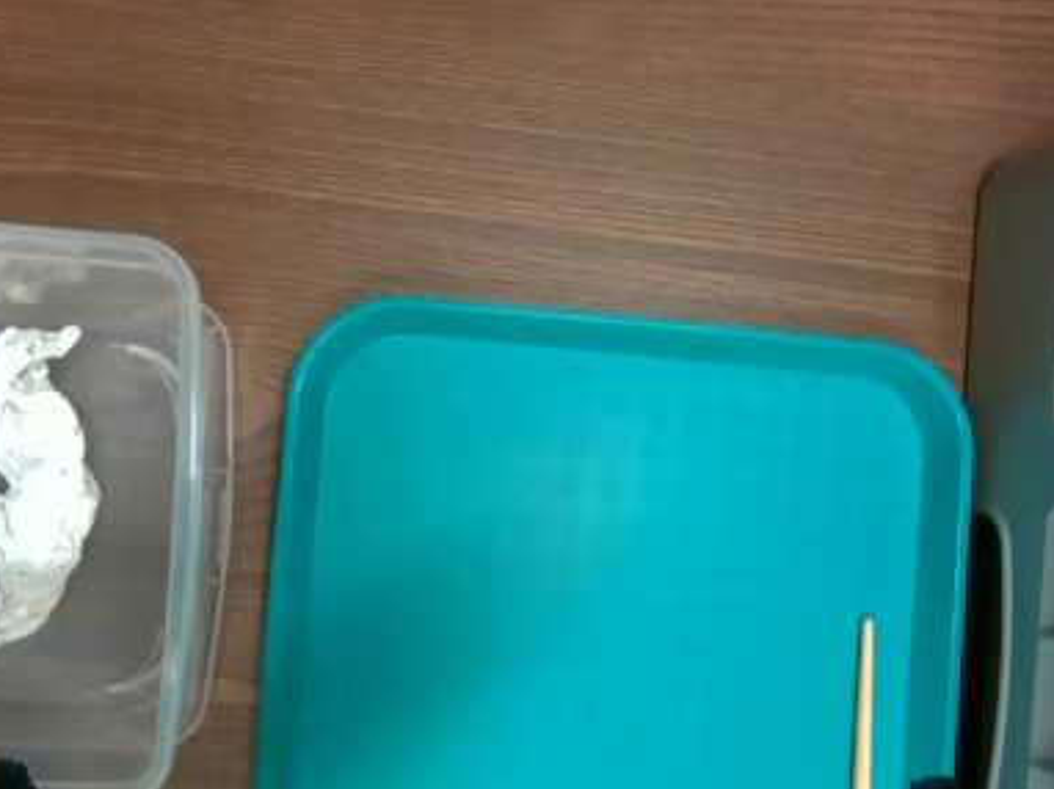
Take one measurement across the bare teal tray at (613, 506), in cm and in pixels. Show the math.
Physical span ≈ 30.4 cm
Edge pixels: (269, 638), (957, 691)
Span in pixels = √((957 - 269)² + (691 - 638)²) = 690 px
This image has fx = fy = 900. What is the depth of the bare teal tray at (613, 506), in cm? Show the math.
Distance from the camera = focal length · physical span / span in pixels = 900 · 30.4 / 690 = 39.7 cm
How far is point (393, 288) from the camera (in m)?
0.397
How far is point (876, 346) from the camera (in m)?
0.398
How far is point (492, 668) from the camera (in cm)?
39.4
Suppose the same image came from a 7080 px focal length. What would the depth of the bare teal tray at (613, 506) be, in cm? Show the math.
Distance from the camera = focal length · physical span / span in pixels = 7080 · 30.4 / 690 = 311.9 cm
